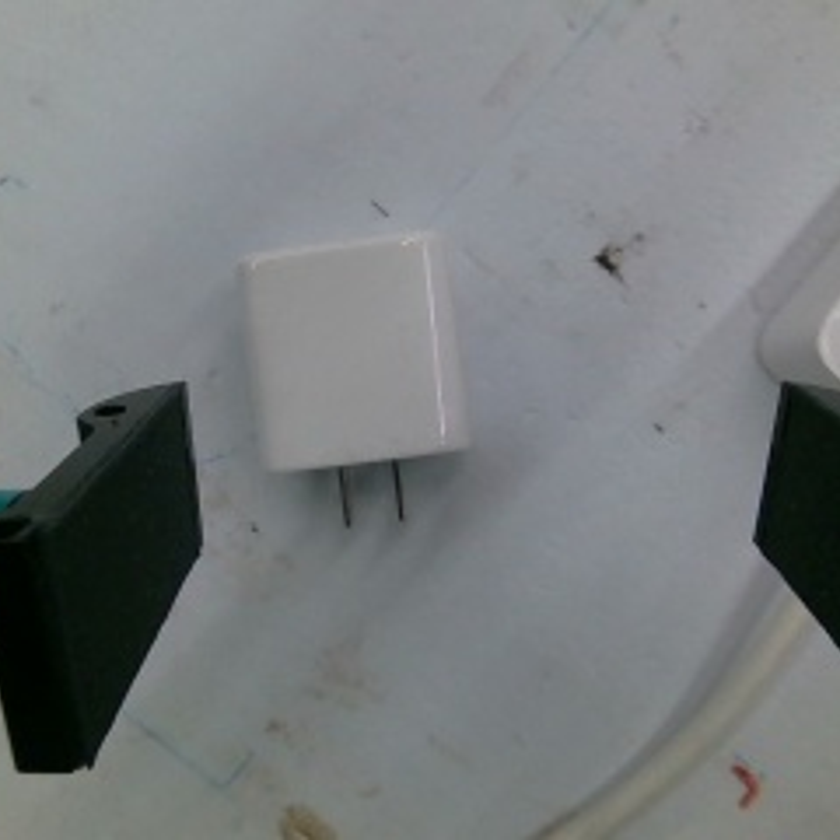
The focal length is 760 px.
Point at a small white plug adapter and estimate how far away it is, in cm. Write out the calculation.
Position in the image: (351, 351)
Endpoints: (338, 242), (367, 461)
Size in pixels = √((367 − 338)² + (461 − 242)²) = 221 px
True size ≈ 4.7 cm
Depth = focal length × true size ÷ size in pixels = 760 × 4.7 ÷ 221 = 16.2 cm
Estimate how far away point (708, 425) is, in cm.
18.6
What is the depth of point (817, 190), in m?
0.184
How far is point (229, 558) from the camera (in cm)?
19.2
